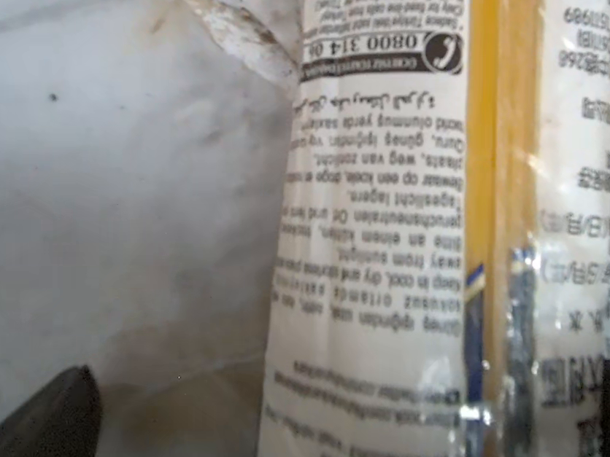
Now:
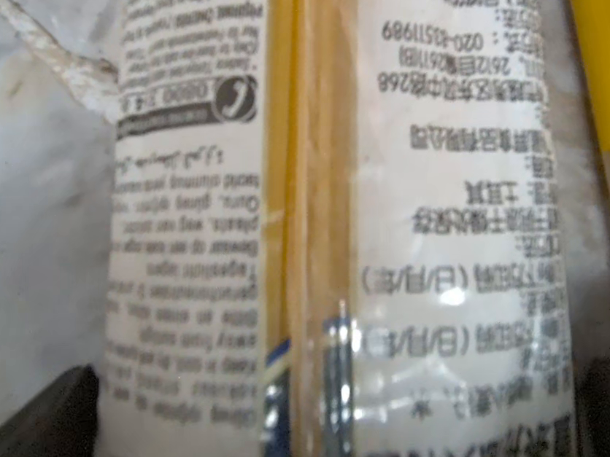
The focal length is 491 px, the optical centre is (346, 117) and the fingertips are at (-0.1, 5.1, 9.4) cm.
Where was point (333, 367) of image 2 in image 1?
[521, 289]
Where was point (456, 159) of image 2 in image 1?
out of view
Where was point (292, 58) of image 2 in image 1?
[490, 27]
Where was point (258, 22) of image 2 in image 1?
out of view
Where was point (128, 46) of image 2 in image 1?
out of view
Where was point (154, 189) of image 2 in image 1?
[357, 126]
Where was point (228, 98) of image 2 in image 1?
[438, 51]
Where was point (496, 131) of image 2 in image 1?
out of view
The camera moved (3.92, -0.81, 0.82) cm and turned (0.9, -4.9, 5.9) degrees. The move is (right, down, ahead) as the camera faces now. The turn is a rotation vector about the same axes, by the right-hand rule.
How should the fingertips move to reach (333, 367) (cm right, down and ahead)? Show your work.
Same point in image 1: (521, 289)
Lens distortion: small
Without the rotation = (521, 289) rotated by (-0.9, 4.9, -5.9) degrees = (589, 282)
Disparity in x = 589 − 333 = 256 px
Pixels from centre = 589 − 346 = 243 px
Depth = (focal length × move right − pixels from centre × move ahead) / disparity = (491 × 3.92 − 243 × 0.82) / 256 = (1924.72 − 199.26) / 256 = 1725.46 / 256 = 6.7 cm
Right of the camera ≈ -0.2 cm
Down from the camera ≈ 3.2 cm
From the fingertips = (right, down, depth) − fingertips = (-0.2, 3.2, 6.7) − (-0.1, 5.1, 9.4) = (-0.1, -1.9, -2.7) cm
Between the fingers? no
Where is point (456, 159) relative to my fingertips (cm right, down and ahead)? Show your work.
Same point in image 1: out of view, so can't triangulate
Estimated depth ≈ 7.4 cm
Right of the camera = (x − centre x) × depth / focal length = (456 − 346) × 7.4 / 491 = 1.7 cm
Down from the camera = (y − centre y) × depth / focal length = (159 − 117) × 7.4 / 491 = 0.6 cm
From the fingertips = (right, down, depth) − fingertips = (1.7, 0.6, 7.4) − (-0.1, 5.1, 9.4) = (1.8, -4.5, -2.0) cm
Between the fingers? no
